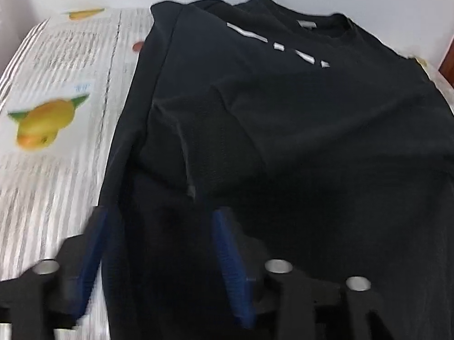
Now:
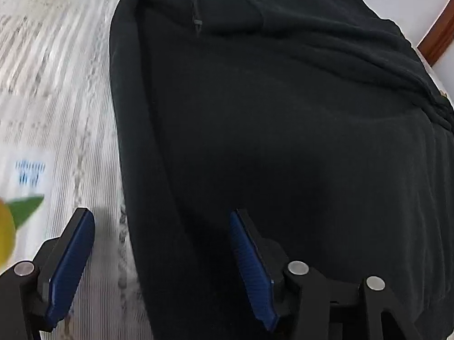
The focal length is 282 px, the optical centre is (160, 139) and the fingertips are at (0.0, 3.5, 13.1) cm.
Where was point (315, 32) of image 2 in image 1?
[327, 148]
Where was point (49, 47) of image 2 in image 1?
[45, 229]
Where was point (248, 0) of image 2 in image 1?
[249, 136]
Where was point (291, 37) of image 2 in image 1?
[298, 170]
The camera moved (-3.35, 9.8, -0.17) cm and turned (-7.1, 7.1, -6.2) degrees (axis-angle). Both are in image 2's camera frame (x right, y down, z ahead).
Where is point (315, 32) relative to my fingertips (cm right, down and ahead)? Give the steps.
In image 1: (327, 148)
Lens distortion: too large to triangulate
Estimated depth ~ 22.6 cm
Right of the camera ~ 14.9 cm
Down from the camera ~ -10.4 cm
From the fingertips = (right, down, depth) - fingertips = (14.9, -10.4, 22.6) - (0.0, 3.5, 13.1) = (14.9, -13.9, 9.5) cm
Would closing now pinch that exact spot? no
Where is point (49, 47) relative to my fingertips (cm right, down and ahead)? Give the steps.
In image 1: (45, 229)
Lens distortion: too large to triangulate
Estimated depth ~ 18.0 cm
Right of the camera ~ -7.9 cm
Down from the camera ~ -6.5 cm
From the fingertips = (right, down, depth) - fingertips = (-7.9, -6.5, 18.0) - (0.0, 3.5, 13.1) = (-7.9, -10.0, 4.9) cm
Would closing now pinch that exact spot? no
